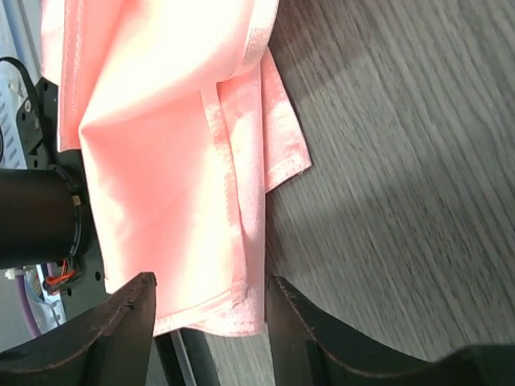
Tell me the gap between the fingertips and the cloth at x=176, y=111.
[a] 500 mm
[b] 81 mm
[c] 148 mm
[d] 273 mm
b
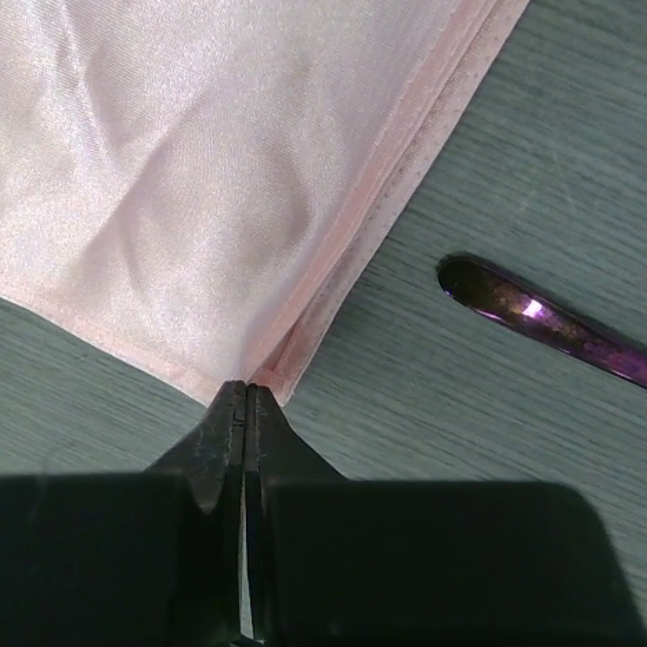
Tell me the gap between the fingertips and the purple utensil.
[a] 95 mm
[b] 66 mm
b
